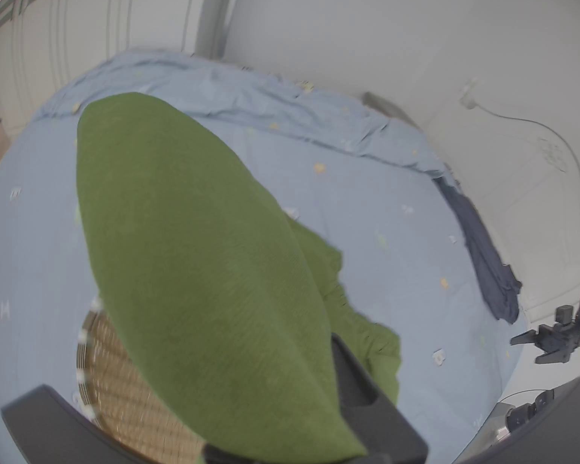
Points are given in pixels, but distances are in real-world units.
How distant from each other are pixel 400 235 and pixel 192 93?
0.668 metres

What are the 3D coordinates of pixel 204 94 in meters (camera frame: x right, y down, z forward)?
(-0.239, -0.365, 0.441)

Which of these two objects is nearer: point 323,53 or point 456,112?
point 456,112

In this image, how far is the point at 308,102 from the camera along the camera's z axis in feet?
1.966

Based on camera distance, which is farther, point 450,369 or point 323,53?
point 323,53

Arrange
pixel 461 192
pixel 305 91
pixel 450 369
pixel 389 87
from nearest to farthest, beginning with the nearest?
1. pixel 450 369
2. pixel 305 91
3. pixel 461 192
4. pixel 389 87

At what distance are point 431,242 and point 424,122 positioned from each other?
129.4cm

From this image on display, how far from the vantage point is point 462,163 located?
0.897 meters

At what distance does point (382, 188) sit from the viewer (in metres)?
0.540

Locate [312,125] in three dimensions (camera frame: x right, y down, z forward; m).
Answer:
(0.063, -0.325, 0.544)

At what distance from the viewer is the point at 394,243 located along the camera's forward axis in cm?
42.8

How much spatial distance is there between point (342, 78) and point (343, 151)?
1.149 m

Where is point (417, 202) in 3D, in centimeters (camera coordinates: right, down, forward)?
(43.7, -10.3, 58.1)

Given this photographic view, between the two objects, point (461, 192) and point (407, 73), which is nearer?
point (461, 192)

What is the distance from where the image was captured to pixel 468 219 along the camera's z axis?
0.675m

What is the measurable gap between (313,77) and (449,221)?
4.453 feet

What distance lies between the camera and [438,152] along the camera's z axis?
3.479 feet

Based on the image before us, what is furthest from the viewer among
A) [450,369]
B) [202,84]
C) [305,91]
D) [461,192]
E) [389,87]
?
[389,87]

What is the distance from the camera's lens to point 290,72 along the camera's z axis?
118.2cm

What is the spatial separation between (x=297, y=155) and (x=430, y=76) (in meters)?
1.596

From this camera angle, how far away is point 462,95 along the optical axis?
81.8 cm

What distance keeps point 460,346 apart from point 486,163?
1075 mm

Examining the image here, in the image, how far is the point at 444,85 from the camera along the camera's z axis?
3.075 feet
